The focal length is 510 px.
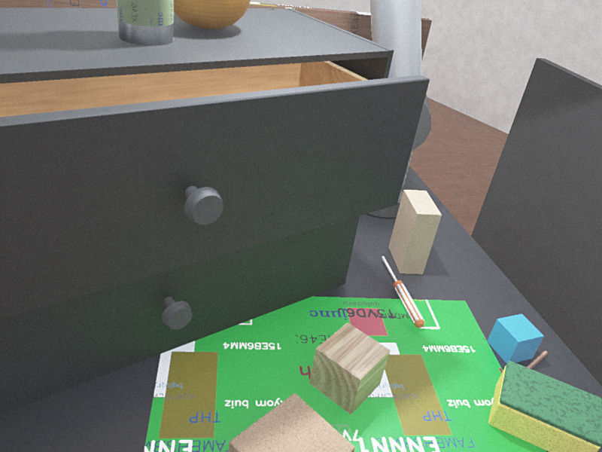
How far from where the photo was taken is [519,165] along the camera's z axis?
1.101 meters

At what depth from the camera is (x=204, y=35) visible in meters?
0.467

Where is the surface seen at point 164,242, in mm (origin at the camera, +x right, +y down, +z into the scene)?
(-104, 13, 388)

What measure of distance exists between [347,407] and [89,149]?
0.334 m

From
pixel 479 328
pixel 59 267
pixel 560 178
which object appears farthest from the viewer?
pixel 560 178

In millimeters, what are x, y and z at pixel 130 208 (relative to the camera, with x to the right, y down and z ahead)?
(-119, -12, 355)

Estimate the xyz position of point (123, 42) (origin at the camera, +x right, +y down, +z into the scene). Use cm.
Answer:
(-14.5, -14.9, 41.4)

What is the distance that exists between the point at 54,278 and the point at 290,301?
0.993 feet

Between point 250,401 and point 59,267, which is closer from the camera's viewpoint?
point 59,267

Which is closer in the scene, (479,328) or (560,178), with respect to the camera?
(479,328)

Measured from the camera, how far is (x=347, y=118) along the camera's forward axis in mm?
433

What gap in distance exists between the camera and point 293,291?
59.6 centimetres

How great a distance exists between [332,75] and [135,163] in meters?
0.294

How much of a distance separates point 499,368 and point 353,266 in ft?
0.733

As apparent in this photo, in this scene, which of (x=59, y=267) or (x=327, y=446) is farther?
(x=327, y=446)

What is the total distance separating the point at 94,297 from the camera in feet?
1.431

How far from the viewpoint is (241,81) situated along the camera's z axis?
0.570m

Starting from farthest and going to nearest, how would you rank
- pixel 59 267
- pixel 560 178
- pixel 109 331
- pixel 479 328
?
pixel 560 178 > pixel 479 328 > pixel 109 331 > pixel 59 267

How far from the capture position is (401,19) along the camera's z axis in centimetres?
68.1

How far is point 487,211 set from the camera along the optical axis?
1.215 meters

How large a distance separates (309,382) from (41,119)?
0.352 meters

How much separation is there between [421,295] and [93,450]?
0.417 meters

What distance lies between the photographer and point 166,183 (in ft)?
1.187
